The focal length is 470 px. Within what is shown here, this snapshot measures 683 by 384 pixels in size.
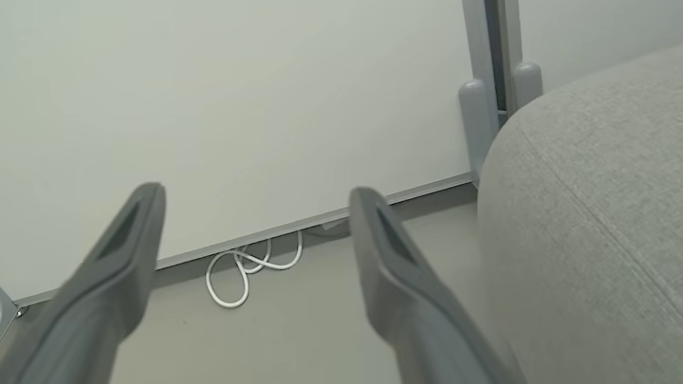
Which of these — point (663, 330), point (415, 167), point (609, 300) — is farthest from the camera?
point (415, 167)

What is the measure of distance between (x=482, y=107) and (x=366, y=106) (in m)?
0.179

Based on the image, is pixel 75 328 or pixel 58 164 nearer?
pixel 75 328

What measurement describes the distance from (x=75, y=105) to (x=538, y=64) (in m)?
0.711

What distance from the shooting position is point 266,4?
628 mm

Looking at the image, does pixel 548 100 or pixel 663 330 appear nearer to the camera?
pixel 663 330

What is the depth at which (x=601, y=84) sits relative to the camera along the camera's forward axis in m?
0.424

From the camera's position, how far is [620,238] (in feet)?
0.990

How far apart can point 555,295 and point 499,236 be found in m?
0.102

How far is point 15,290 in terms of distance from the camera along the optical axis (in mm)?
847

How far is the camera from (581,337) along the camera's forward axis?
31.7 cm

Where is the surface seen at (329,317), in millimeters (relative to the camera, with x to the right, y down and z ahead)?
(-20, 198, 749)

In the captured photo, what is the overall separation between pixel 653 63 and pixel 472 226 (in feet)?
1.465

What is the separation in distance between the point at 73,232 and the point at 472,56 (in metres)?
0.741

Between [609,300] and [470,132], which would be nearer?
[609,300]

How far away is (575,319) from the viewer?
0.321 metres

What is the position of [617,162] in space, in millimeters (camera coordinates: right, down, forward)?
(183, -20, 341)

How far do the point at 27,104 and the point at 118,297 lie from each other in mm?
745

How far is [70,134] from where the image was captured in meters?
0.686

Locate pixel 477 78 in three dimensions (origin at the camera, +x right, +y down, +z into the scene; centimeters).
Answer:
(20.3, -17.4, 73.6)

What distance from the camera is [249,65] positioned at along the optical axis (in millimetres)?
671

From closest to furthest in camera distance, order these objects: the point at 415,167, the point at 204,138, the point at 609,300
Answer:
the point at 609,300 → the point at 204,138 → the point at 415,167

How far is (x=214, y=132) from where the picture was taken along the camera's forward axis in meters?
0.721
